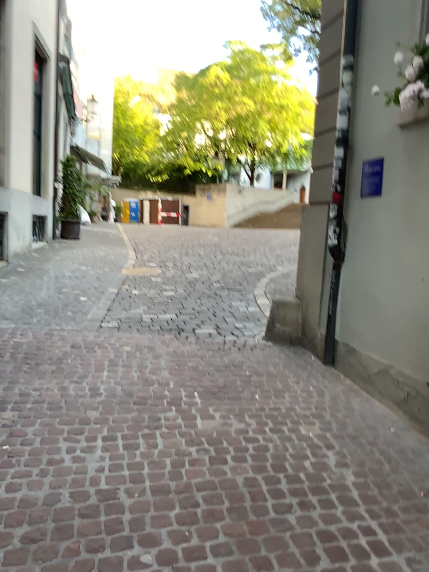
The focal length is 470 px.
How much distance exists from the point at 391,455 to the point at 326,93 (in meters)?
3.11

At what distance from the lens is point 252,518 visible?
2.09 meters

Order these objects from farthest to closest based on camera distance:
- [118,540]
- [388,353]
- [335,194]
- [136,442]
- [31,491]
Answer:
[335,194], [388,353], [136,442], [31,491], [118,540]

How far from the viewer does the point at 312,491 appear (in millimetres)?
2309

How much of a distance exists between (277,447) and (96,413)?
1.15m

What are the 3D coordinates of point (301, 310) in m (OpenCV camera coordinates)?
(0.84, 0.30, 4.55)

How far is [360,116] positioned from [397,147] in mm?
645

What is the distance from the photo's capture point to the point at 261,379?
3713 mm

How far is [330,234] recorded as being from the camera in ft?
13.4

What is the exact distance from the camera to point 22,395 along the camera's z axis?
324 centimetres

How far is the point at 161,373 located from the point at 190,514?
1707 mm

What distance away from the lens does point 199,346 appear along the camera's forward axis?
14.6 feet

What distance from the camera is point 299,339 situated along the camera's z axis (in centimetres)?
457

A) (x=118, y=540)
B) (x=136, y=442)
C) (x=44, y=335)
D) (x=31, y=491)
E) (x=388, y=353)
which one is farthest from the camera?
(x=44, y=335)

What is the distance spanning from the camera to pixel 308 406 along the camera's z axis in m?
3.27

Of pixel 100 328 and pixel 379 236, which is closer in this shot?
pixel 379 236

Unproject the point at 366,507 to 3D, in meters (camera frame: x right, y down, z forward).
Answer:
(0.71, 1.06, 2.22)

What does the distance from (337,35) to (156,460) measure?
12.2ft

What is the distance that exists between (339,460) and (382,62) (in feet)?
9.13

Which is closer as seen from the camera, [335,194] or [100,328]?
[335,194]

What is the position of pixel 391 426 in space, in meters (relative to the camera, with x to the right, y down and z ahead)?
(1.14, 0.94, 3.05)

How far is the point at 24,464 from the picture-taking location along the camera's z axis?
243cm
